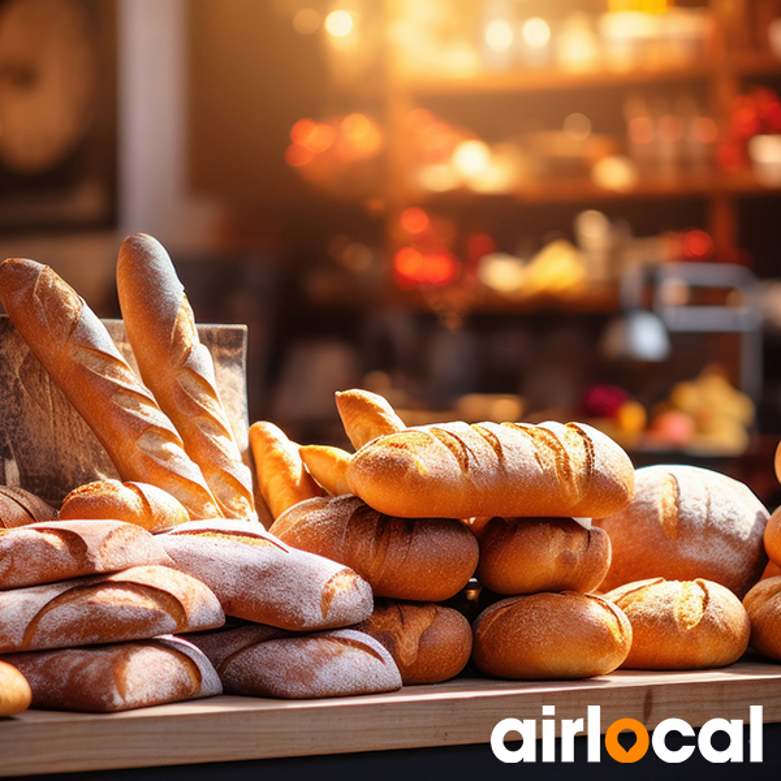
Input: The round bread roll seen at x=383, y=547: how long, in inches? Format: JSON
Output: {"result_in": 8.0}
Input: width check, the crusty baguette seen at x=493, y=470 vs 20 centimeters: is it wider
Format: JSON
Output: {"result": false}
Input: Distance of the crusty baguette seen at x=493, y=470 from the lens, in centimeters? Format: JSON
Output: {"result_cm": 159.8}
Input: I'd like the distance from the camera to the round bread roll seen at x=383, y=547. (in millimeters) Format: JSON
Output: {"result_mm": 1601}
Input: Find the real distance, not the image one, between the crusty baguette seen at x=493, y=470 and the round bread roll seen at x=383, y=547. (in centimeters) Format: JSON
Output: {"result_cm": 13.5}
